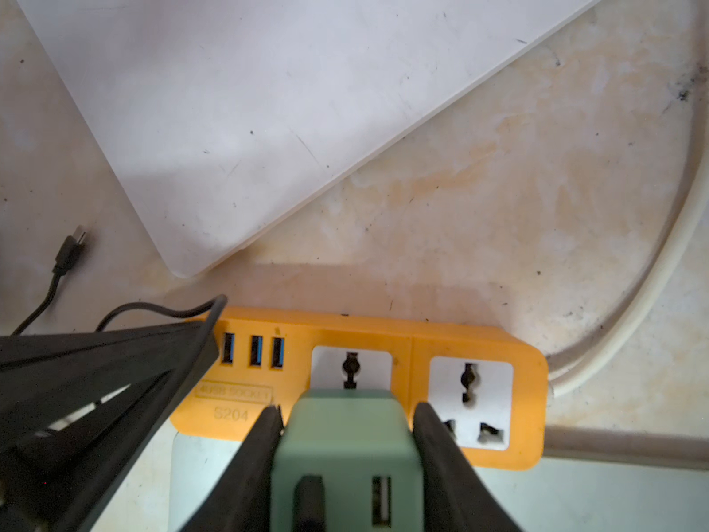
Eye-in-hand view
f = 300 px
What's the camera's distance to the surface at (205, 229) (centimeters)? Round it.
15 cm.

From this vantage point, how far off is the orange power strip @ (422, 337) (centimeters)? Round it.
13 cm.

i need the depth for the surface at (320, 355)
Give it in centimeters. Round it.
13 cm.

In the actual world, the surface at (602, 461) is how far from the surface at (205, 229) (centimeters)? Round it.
22 cm.

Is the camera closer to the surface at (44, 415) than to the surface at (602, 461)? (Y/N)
Y.

